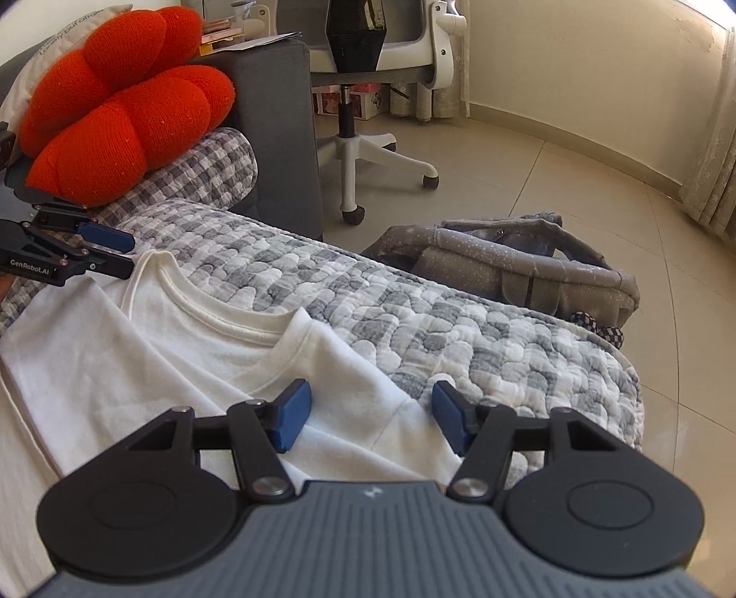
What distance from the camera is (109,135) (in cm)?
27.6

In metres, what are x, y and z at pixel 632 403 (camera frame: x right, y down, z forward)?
(0.168, 0.063, 0.165)

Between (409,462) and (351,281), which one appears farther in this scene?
(351,281)

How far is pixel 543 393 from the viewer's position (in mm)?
163

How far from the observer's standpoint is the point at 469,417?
0.298ft

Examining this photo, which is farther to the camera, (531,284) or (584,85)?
(584,85)

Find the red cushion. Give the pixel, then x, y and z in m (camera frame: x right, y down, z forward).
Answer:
[124,106], at (-0.310, -0.251, 0.292)

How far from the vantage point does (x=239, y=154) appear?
48.3 cm

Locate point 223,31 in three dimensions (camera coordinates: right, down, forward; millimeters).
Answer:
(-309, -578, 497)

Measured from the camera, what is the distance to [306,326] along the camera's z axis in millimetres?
173

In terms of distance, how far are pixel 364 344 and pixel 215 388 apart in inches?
3.30

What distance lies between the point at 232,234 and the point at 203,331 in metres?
0.11

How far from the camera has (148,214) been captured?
31.1cm

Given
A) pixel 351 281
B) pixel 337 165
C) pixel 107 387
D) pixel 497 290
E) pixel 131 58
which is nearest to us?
pixel 107 387

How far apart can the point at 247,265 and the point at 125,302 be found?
0.10 meters

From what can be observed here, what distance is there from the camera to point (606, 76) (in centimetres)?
106.8

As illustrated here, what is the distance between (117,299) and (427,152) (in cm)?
132.8

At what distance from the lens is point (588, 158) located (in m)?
1.38
